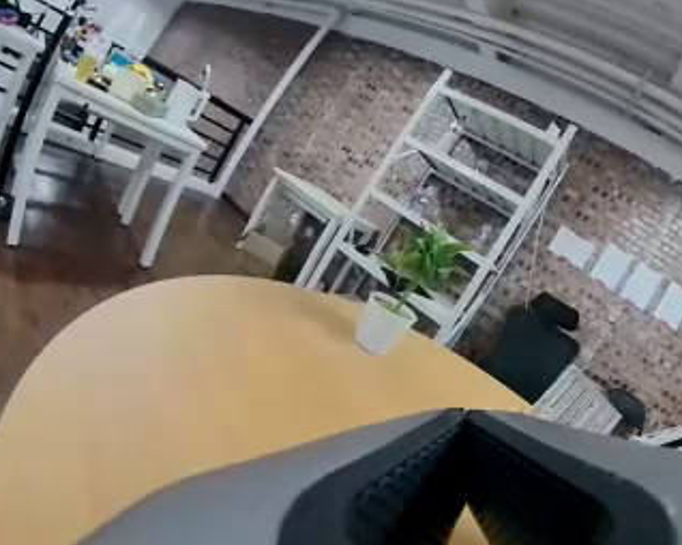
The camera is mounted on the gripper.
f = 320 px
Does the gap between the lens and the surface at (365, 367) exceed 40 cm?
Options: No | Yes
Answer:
Yes
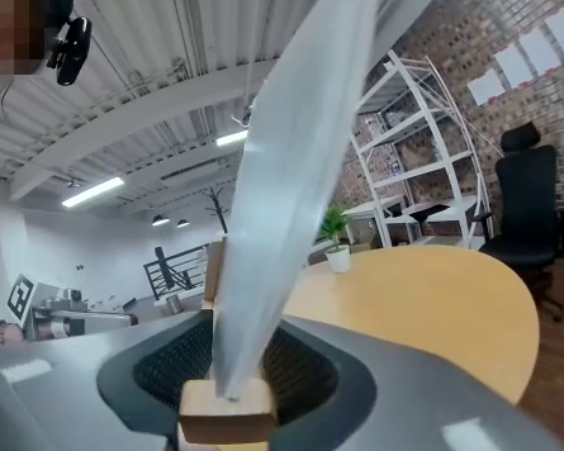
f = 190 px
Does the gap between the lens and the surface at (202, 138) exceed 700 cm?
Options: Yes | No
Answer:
No
